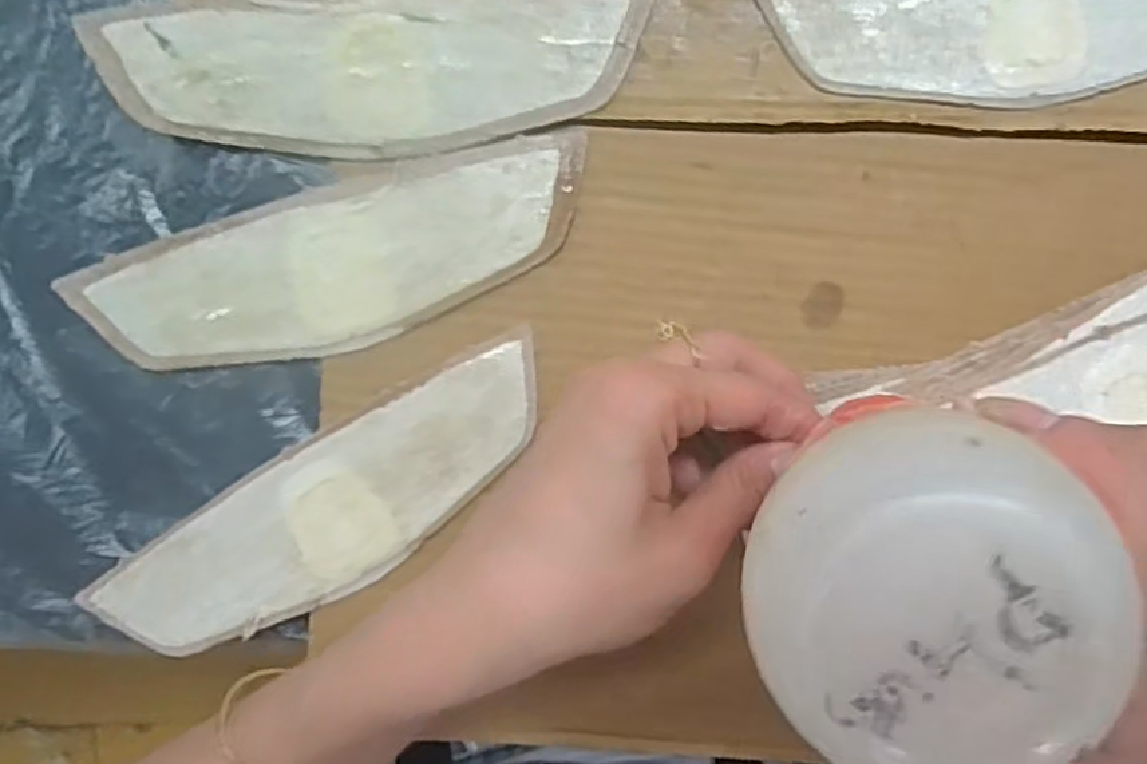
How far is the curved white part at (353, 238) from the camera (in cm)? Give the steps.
Edges: (73, 313), (585, 144)
Physical size: about 18.1 cm
Apparent size = sqrt((585 - 73)^2 + (313 - 144)^2) = 539 px
Focal length: about 860 px
Distance from the camera = focal length * physical size / apparent size = 860 * 18.1 / 539 = 28.9 cm
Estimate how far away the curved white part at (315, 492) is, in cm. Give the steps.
Edges: (86, 611), (534, 353)
Physical size: about 18.0 cm
Apparent size = sqrt((534 - 86)^2 + (611 - 353)^2) = 517 px
Distance from the camera = focal length * physical size / apparent size = 860 * 18.0 / 517 = 29.9 cm
